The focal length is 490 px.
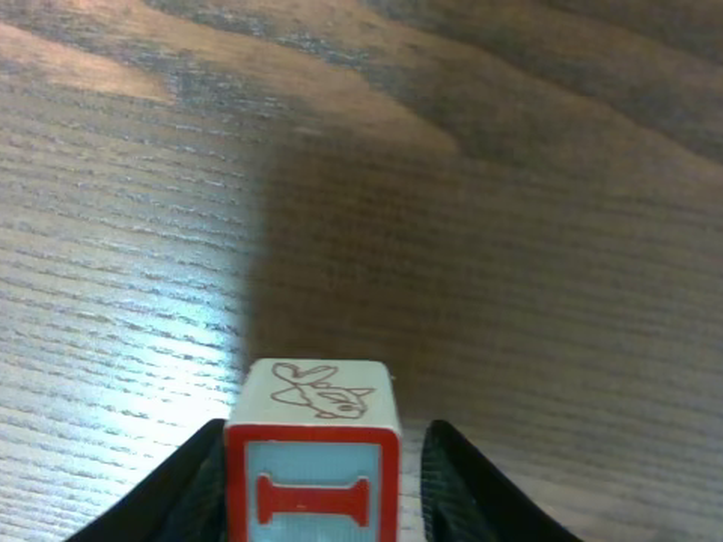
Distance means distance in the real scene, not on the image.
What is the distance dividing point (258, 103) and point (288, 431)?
0.065m

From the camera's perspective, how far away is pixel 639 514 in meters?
0.119

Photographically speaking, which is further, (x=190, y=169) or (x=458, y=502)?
(x=190, y=169)

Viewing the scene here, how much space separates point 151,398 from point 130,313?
0.021 metres

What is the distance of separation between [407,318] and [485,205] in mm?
29

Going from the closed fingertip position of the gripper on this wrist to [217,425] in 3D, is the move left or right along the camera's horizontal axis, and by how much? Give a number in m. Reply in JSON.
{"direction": "left", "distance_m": 0.017}

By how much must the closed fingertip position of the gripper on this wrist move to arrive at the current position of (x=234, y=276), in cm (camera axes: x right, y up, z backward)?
(-2.0, 3.3, -1.1)

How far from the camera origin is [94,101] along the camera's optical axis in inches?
3.84

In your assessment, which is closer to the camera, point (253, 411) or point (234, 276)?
point (253, 411)

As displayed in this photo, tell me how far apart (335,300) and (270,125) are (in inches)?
1.55

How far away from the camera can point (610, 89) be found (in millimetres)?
101

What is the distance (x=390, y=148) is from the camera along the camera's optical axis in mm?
102

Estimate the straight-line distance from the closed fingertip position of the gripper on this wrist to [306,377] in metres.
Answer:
0.013

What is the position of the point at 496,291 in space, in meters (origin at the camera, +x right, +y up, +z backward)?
(0.029, -0.004, -0.108)

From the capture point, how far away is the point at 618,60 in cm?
10.0

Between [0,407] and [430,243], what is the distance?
0.107m

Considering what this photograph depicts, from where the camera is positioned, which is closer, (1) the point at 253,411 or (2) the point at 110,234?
(1) the point at 253,411

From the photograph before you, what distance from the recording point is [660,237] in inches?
4.23

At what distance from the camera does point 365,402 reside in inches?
3.42

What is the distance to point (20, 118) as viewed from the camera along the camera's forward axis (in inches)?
3.84

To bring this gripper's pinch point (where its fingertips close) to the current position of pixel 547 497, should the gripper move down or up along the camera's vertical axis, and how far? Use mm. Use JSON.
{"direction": "down", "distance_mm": 19}

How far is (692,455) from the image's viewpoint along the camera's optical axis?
0.117 metres

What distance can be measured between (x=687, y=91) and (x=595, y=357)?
58mm

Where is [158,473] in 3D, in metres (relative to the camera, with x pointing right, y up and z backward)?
(-0.029, -0.029, -0.067)

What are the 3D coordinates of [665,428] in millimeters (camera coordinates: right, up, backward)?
(68, -36, -115)
